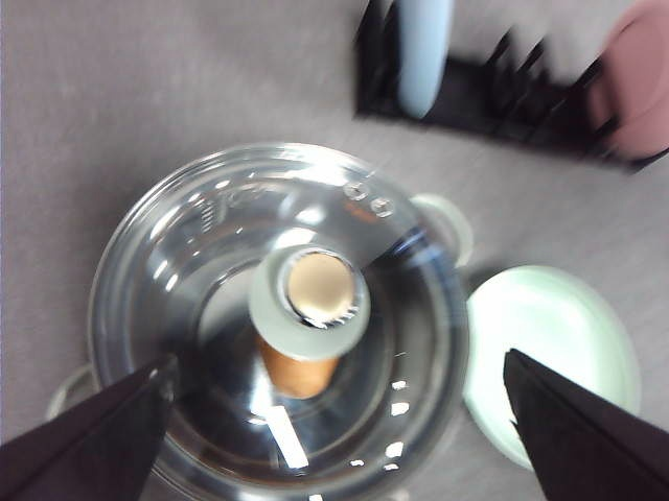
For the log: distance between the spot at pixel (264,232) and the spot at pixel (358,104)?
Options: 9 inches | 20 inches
9 inches
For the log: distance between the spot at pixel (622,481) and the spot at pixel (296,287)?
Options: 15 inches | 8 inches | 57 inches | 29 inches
8 inches
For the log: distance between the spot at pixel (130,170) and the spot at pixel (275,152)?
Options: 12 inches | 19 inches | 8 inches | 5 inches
8 inches
